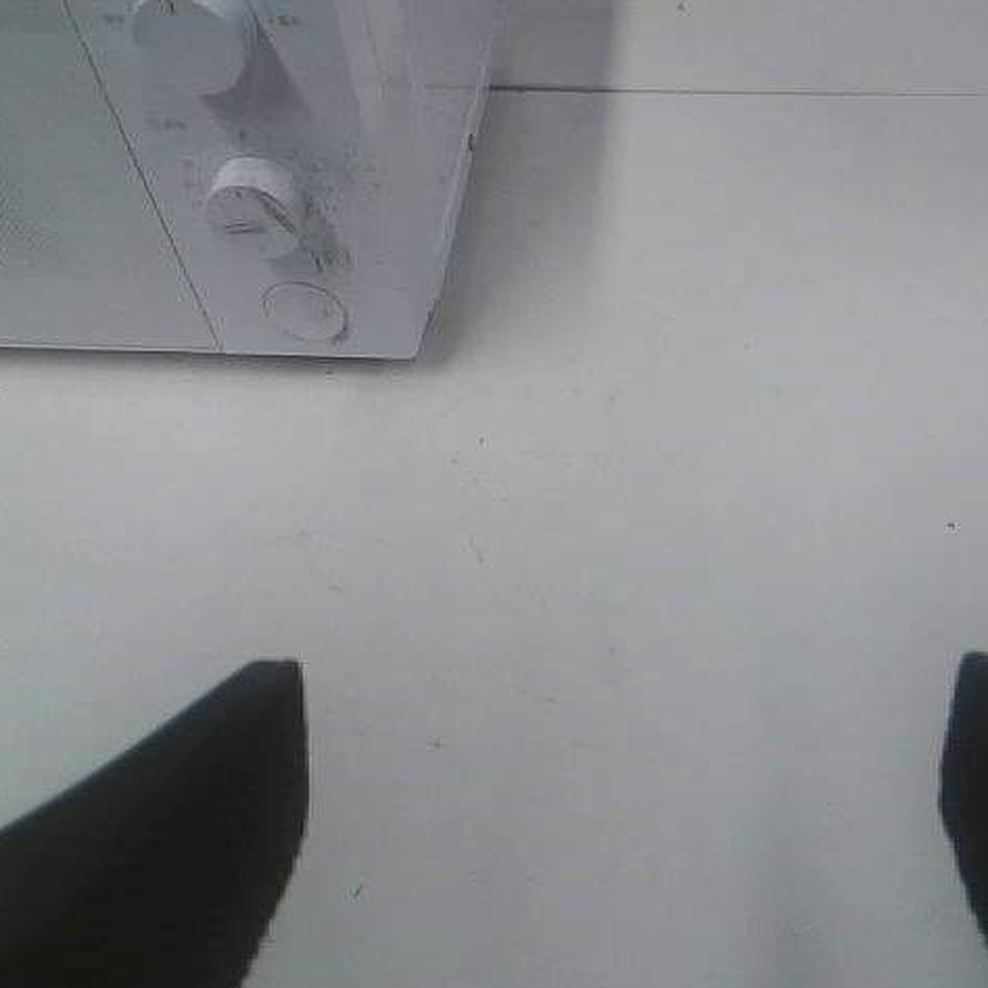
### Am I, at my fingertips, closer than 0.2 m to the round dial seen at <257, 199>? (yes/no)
No.

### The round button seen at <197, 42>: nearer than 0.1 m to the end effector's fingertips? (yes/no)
No.

